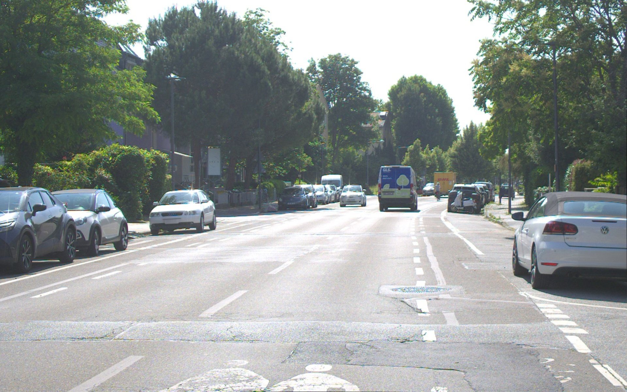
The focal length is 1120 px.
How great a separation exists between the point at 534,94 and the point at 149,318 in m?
23.8

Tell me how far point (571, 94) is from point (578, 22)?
184 inches

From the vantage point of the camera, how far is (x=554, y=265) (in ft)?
50.7

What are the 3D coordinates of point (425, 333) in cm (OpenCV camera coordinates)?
(113, 139, 1106)

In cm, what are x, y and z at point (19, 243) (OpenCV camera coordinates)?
(-507, 88, 1943)

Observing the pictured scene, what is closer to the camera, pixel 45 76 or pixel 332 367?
pixel 332 367

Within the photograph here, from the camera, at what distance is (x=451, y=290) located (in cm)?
1588

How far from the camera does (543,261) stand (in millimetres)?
15471

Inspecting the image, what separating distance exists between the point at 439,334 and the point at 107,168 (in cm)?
3760

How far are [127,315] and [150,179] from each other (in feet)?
118

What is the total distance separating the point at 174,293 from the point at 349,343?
552cm

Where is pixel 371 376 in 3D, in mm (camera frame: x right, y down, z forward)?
(454, 1393, 8513)

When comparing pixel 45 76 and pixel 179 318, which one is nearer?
pixel 179 318

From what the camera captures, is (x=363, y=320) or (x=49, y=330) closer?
(x=49, y=330)

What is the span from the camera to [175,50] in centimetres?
6521

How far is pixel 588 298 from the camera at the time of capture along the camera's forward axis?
48.6 ft

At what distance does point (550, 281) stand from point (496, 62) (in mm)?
22573

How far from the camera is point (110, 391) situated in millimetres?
7901

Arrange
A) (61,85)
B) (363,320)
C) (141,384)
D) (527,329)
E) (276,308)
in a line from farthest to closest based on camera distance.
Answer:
(61,85)
(276,308)
(363,320)
(527,329)
(141,384)

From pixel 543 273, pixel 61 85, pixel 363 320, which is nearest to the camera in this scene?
pixel 363 320

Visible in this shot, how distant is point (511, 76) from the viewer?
3483cm

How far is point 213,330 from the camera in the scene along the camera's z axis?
11.2 m

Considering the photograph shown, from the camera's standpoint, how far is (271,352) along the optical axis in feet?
32.6
